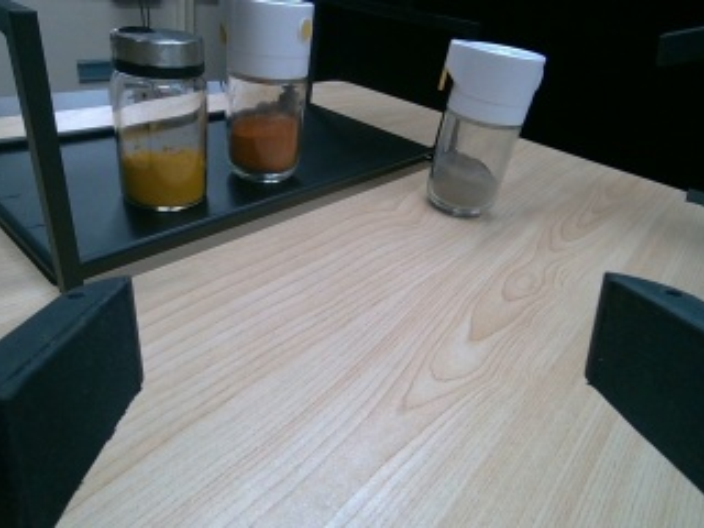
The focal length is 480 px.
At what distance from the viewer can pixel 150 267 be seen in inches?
12.67

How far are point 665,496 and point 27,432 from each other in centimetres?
27.7

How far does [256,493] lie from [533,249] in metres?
0.334

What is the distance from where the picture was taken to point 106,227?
33.7 centimetres

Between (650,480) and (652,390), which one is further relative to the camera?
(650,480)

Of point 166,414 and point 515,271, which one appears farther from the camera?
point 515,271

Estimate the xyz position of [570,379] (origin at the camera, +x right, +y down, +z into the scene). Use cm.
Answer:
(13.1, 7.0, 29.9)

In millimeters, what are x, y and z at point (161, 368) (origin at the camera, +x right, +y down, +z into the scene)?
(-102, 56, 248)

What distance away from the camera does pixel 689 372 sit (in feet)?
0.254

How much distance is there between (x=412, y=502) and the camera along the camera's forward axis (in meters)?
0.211

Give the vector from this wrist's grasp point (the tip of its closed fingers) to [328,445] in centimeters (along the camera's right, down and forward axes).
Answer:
(-1.1, 7.9, 11.3)

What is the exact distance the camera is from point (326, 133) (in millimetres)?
595

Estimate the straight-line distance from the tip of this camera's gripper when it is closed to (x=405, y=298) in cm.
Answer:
23.1

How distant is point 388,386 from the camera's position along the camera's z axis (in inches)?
10.49

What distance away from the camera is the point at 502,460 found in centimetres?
23.9

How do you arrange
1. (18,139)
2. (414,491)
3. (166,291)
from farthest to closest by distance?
(18,139)
(166,291)
(414,491)

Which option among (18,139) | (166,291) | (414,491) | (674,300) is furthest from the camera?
(18,139)

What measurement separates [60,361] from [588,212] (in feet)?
1.849

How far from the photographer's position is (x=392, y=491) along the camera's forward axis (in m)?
0.213

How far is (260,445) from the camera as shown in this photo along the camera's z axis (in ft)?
0.723

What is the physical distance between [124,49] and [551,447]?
0.350 m

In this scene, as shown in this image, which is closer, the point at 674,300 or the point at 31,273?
the point at 674,300

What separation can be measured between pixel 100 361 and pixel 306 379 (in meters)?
0.189

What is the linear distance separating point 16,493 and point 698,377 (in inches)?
3.85

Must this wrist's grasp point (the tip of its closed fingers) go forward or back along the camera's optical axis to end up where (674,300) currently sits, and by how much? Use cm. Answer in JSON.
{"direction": "back", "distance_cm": 3.0}

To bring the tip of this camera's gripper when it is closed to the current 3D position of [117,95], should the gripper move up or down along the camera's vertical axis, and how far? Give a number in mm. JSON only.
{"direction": "up", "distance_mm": 127}

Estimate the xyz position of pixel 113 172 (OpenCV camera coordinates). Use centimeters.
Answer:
(-21.5, -8.2, 41.3)
